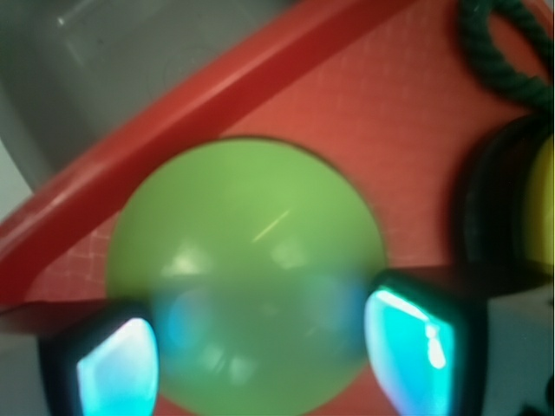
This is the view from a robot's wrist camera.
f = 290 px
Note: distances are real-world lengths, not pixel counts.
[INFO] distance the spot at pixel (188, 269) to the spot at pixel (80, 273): 58 millimeters
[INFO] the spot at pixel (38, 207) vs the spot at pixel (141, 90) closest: the spot at pixel (38, 207)
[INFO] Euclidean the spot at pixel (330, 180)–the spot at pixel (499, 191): 58 millimeters
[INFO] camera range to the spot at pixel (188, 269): 70 millimeters
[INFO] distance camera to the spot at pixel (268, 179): 71 millimeters
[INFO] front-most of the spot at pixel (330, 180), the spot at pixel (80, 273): the spot at pixel (330, 180)
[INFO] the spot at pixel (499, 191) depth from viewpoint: 85 millimeters
